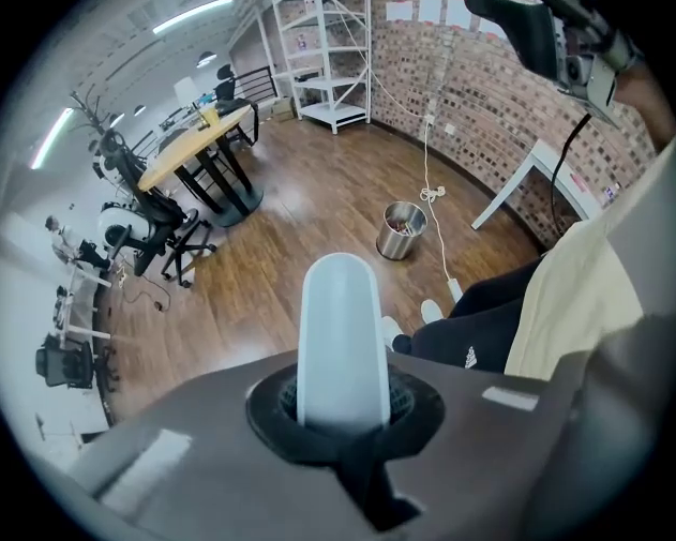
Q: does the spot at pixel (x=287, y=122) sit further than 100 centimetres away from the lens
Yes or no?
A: yes
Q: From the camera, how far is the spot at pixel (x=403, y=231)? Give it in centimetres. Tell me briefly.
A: Along the camera's viewing axis, the spot at pixel (x=403, y=231) is 100.7 centimetres out.
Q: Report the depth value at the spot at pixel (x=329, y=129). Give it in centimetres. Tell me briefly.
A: From the viewpoint of this photo, the spot at pixel (x=329, y=129) is 175.6 centimetres away.
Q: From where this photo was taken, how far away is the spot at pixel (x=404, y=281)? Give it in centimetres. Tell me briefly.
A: From the viewpoint of this photo, the spot at pixel (x=404, y=281) is 96.8 centimetres away.
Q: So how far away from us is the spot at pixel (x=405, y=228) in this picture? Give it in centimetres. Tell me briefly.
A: In this image, the depth of the spot at pixel (x=405, y=228) is roughly 99.9 centimetres.
